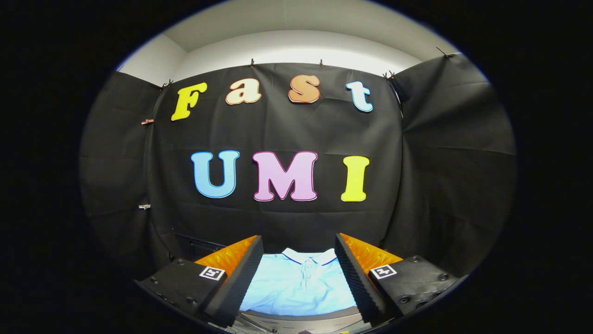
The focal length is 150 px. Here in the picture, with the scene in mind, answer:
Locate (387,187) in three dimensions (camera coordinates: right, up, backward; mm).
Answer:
(563, -108, -872)

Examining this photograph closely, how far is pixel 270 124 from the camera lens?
2.669ft

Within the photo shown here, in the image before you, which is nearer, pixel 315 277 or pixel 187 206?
pixel 315 277

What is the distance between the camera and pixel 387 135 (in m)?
0.858

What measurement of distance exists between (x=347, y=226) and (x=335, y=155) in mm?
505

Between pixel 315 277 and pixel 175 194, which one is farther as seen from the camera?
pixel 175 194

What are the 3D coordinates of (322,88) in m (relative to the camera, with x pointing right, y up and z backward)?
(0.142, 0.621, -0.824)

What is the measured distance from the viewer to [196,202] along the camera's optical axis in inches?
30.80

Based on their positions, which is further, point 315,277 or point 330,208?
point 330,208

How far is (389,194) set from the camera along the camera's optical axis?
87.6 centimetres

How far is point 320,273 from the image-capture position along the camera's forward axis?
318mm

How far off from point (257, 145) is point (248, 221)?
0.509 m

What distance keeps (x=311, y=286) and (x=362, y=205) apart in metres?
0.705

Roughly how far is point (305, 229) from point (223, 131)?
830 mm

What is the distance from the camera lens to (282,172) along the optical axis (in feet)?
2.731

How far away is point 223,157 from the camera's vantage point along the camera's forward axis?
31.37 inches

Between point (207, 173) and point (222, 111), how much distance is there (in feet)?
1.464

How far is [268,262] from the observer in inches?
15.26

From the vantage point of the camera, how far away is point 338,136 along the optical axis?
2.774 ft

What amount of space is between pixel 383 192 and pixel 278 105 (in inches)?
35.34

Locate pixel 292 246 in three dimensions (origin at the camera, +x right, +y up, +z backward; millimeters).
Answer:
(-50, -533, -858)
